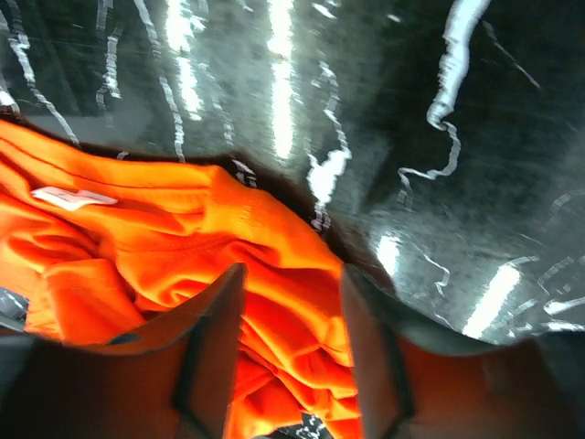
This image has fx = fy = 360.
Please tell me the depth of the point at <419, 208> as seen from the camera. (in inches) Around 5.5 in.
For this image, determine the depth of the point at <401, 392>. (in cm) Around 6.7 cm.
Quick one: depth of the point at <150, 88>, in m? Around 0.147 m.
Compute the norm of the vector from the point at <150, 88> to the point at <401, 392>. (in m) Around 0.143 m.
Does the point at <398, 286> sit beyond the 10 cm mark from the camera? Yes.
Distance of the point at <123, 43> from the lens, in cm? Around 13.7 cm.
